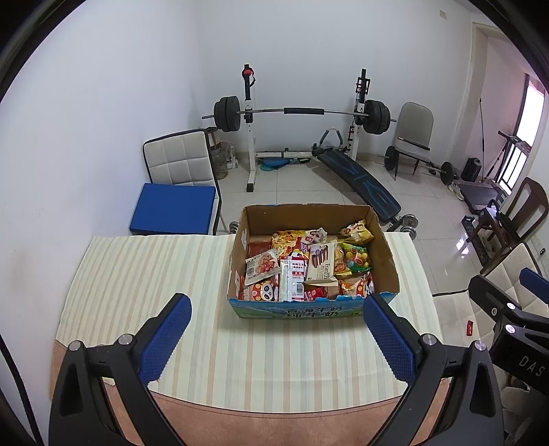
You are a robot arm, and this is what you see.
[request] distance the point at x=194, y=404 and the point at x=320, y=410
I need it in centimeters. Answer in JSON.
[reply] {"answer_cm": 26.3}
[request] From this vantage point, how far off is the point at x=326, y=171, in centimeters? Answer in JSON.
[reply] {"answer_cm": 208.5}
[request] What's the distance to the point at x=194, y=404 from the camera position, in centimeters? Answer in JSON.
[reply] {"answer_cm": 31.4}
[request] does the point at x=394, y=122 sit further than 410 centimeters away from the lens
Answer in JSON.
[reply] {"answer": false}
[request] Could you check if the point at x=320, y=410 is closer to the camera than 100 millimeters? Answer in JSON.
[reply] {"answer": false}
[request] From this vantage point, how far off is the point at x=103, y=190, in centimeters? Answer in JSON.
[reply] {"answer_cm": 68.9}
